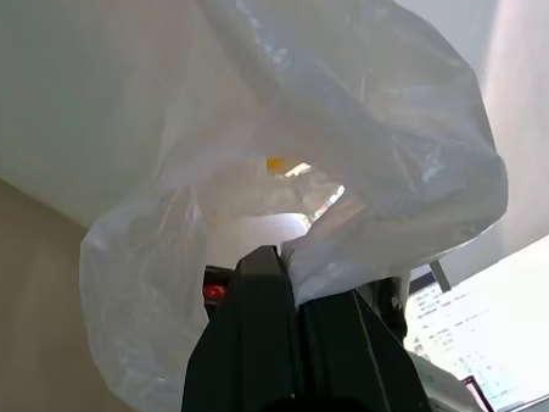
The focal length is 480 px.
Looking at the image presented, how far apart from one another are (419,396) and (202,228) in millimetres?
79

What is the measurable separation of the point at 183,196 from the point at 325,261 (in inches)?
2.53

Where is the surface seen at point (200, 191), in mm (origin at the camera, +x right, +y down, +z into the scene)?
(-22, -4, 140)

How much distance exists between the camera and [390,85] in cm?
10.0

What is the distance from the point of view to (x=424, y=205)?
0.270 feet

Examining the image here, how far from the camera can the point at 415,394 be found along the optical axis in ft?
0.203

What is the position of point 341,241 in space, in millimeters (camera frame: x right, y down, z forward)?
(11, 6, 81)

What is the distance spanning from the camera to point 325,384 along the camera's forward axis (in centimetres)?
6.1

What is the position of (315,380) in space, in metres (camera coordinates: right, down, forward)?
(0.005, 0.023, 0.062)

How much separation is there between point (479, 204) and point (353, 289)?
29mm

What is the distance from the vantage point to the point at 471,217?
87mm

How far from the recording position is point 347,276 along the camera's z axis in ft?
0.254

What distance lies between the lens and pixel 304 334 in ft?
0.225

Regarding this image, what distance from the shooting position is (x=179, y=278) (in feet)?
0.386

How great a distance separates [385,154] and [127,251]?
70 mm

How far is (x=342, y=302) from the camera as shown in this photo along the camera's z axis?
72 mm

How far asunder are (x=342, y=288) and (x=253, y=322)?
16 millimetres

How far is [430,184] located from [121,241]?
77mm
